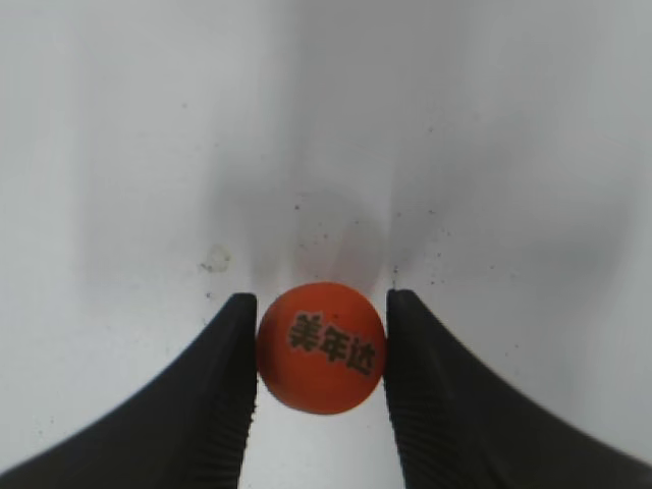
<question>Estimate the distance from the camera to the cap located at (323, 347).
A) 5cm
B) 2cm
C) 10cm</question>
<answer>C) 10cm</answer>
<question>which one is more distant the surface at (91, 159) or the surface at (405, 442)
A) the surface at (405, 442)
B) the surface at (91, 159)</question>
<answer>B) the surface at (91, 159)</answer>
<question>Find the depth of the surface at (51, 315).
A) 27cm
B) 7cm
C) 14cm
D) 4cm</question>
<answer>C) 14cm</answer>
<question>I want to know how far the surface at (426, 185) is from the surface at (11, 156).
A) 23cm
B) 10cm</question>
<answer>B) 10cm</answer>
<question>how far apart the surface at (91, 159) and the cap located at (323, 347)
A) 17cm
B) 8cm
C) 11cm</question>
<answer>B) 8cm</answer>
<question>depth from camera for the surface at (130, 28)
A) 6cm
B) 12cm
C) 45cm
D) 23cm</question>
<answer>B) 12cm</answer>
